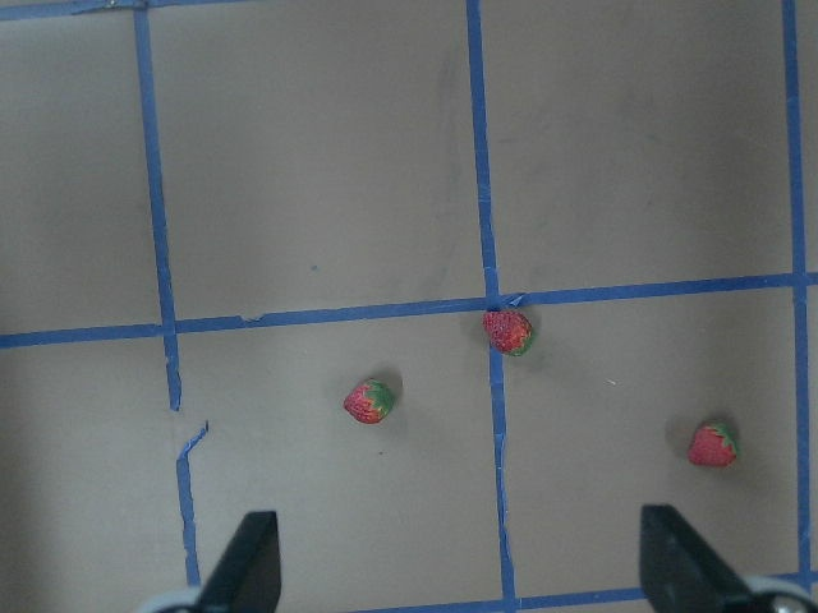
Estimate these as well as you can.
Ignoring sideways offset, the strawberry located at [509, 331] is ahead of the fingertips along the tool axis by 263 mm.
The gripper's vertical error to the strawberry located at [509, 331], expressed in its own frame, is 14 mm up.
Lining my fingers up with the strawberry located at [509, 331] takes a sideways move of 55 mm to the right.
